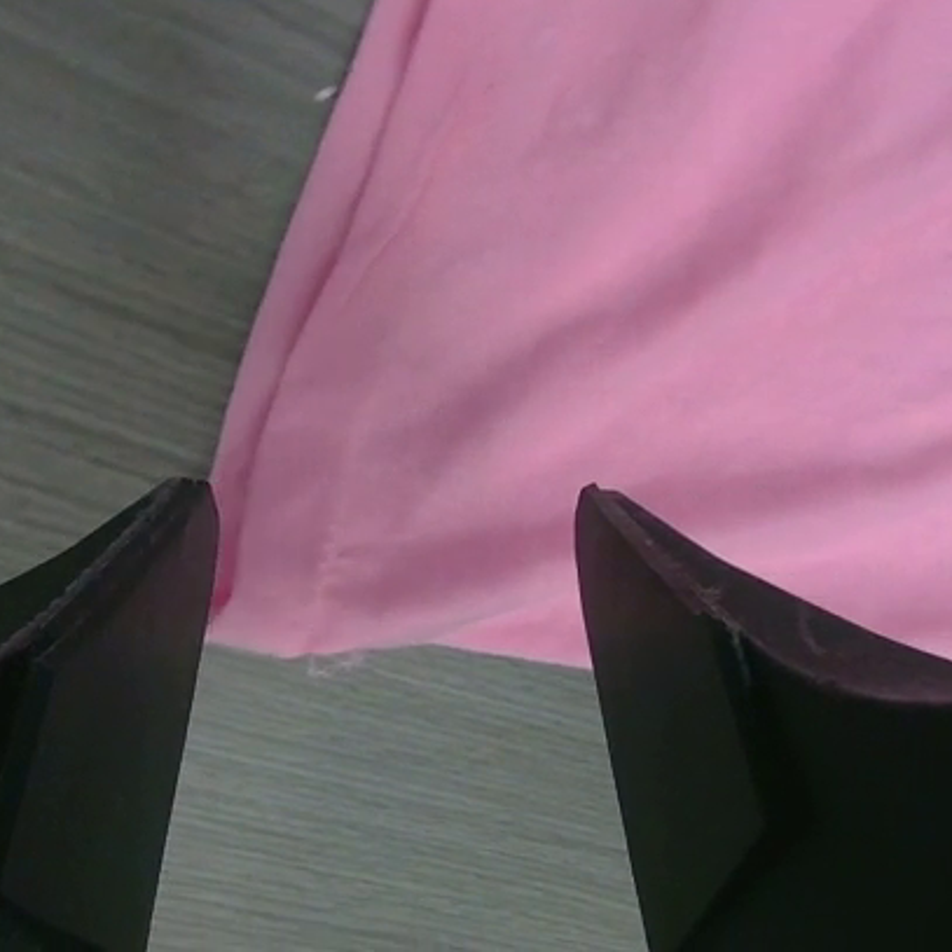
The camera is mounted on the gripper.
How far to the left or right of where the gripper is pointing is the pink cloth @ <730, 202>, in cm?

Roughly 7.6 cm right.

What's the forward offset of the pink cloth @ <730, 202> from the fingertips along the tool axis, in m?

The pink cloth @ <730, 202>: 0.084 m.

